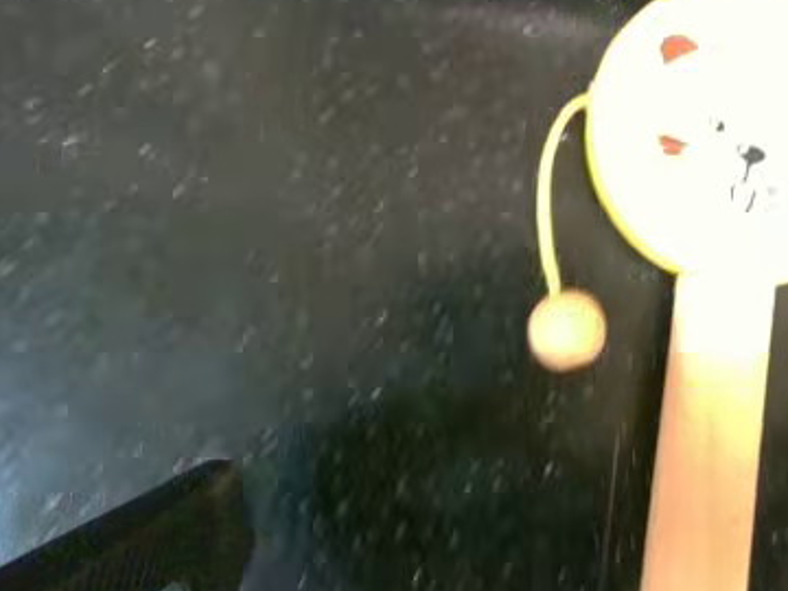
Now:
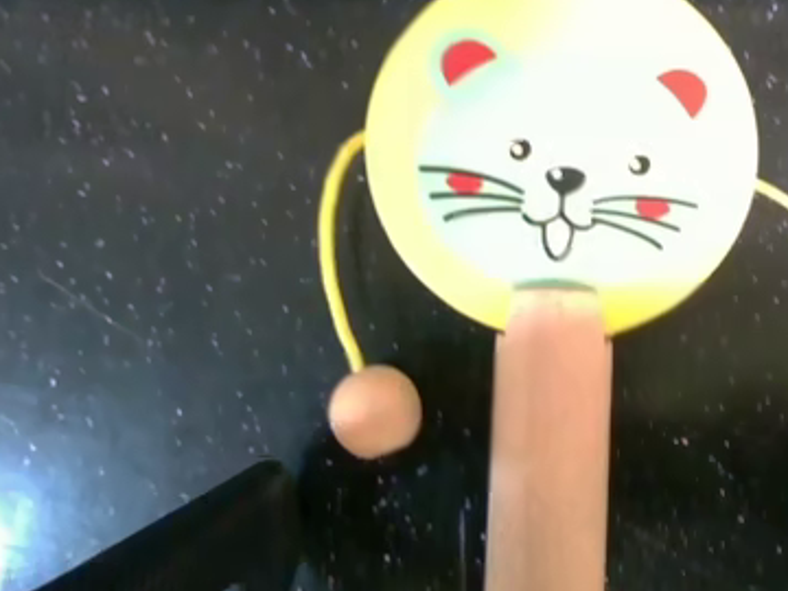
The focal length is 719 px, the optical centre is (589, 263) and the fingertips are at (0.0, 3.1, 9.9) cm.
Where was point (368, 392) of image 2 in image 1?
[570, 313]
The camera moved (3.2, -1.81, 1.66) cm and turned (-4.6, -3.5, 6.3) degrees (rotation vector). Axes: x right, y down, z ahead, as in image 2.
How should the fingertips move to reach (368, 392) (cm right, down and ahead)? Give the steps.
In image 1: (570, 313)
Lens distortion: small
With the camera's turn undone = (570, 313) rotated by (4.6, 3.5, -6.3) degrees = (616, 255)
Parallax in x = 616 - 368 = 248 px
Pixels from centre = 616 - 589 = 27 px
Depth = (focal length * move right - pixels from centre * move ahead) / parallax = (719 * 3.2 - 27 * 1.66) / 248 = (2300.8 - 44.82) / 248 = 2255.98 / 248 = 9.1 cm
Right of the camera = (x - centre x) * depth / focal length = (368 - 589) * 9.1 / 719 = -2.8 cm
Down from the camera = (y - centre y) * depth / focal length = (392 - 263) * 9.1 / 719 = 1.6 cm
Offset = (right, down, depth) - fingertips = (-2.8, 1.6, 9.1) - (0.0, 3.1, 9.9) = (-2.8, -1.5, -0.8) cm
Between the fingers? maybe
